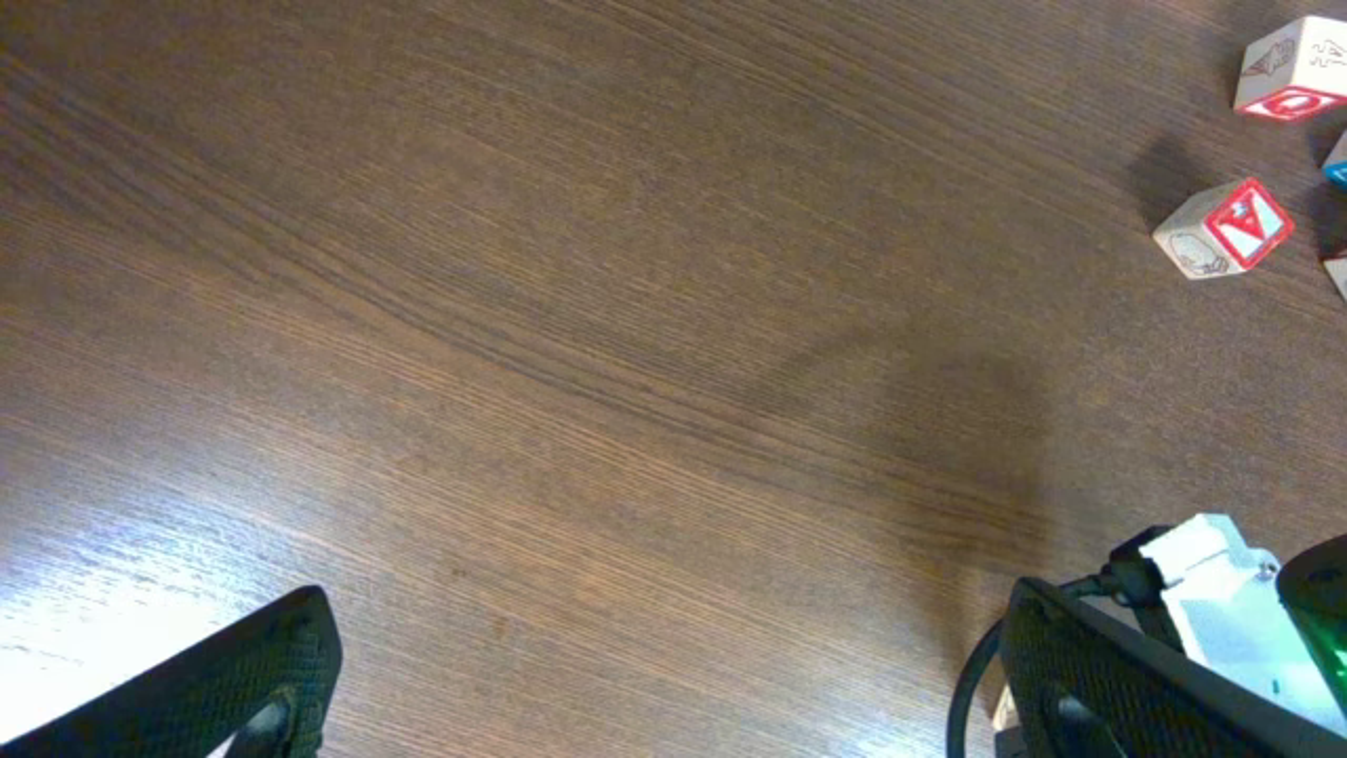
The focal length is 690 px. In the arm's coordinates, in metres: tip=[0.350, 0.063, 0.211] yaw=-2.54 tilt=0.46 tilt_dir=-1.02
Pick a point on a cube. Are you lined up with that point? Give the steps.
Cube: pixel (1228, 228)
Where the gripper would land: (660, 454)
Offset right in the picture ≈ 0.243 m
Offset up in the picture ≈ 0.101 m
Picture right, in the arm's axes = (cos(yaw), sin(yaw)) = (cos(-2.54), sin(-2.54)) = (-0.824, -0.566)
Picture up, in the arm's axes = (-sin(yaw), cos(yaw)) = (0.566, -0.824)
Move = offset right × picture right + offset up × picture up = 0.243 × (-0.824, -0.566) + 0.101 × (0.566, -0.824) = (-0.143, -0.221) m
Target = tip + move = (0.350, 0.063) + (-0.143, -0.221) = (0.207, -0.158) m
Distance to move = √((-0.143)² + (-0.221)²) = 0.263 m
Lined up (within 0.02 m)? 0.263 ≥ 0.02, so no
